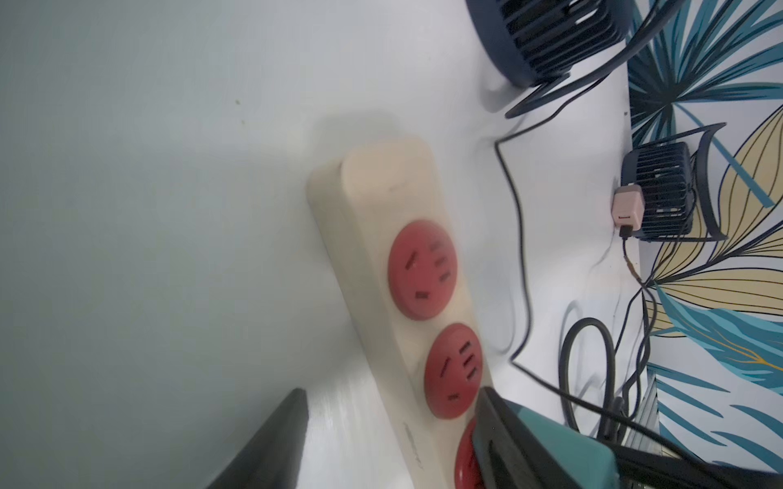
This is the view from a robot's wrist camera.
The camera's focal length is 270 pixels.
### what correction lines the end effector up with the power strip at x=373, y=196? horizontal and vertical
Roughly is fine.
1cm left, 6cm up

### how much further forward from fingertips to the power strip
Roughly is fine.
3cm

